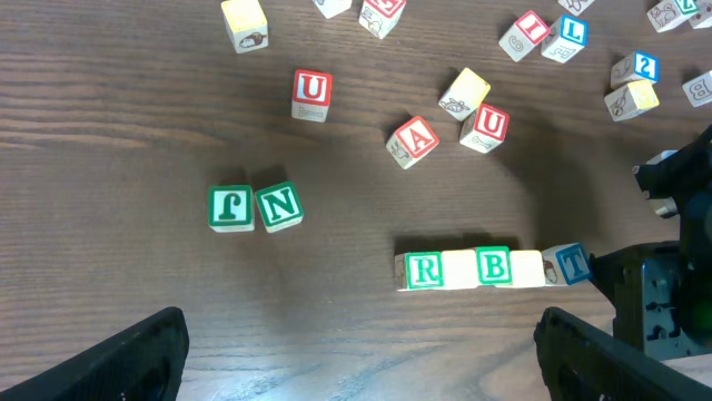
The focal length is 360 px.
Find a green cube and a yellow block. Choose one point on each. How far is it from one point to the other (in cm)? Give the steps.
Green cube: pixel (230, 207), depth: about 26.2 cm
Yellow block: pixel (641, 89), depth: about 36.2 cm
Offset across the image: about 39.6 cm
Depth offset = 36.2 - 26.2 = 10.0 cm
Distance = sqrt(offset across the image^2 + depth offset^2) = sqrt(39.6^2 + 10.0^2) = 40.8 cm
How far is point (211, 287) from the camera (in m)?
0.276
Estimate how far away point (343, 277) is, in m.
0.296
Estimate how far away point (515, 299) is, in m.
0.321
